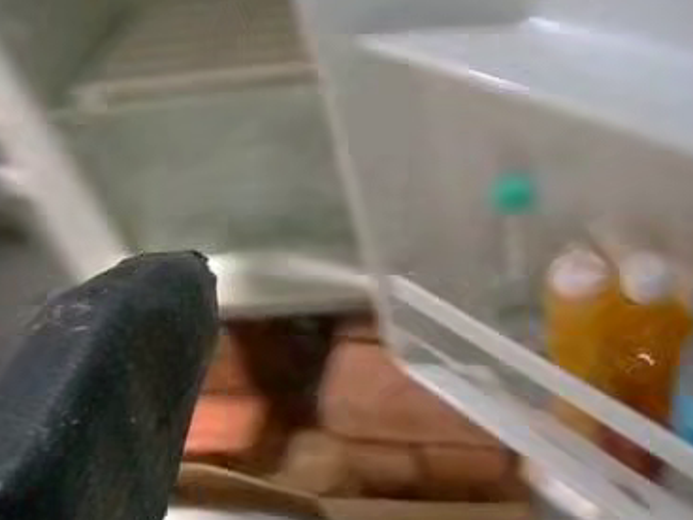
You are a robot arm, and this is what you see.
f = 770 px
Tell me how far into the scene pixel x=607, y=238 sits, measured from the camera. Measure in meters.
Around 0.501 meters.
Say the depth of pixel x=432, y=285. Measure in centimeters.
It's 63.3 centimeters away.
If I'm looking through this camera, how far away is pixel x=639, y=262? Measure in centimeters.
About 47.6 centimeters.
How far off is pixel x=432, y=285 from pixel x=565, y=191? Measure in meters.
I get 0.162 meters.
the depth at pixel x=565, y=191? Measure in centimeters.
Maybe 50.7 centimeters.
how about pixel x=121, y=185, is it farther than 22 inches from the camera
yes
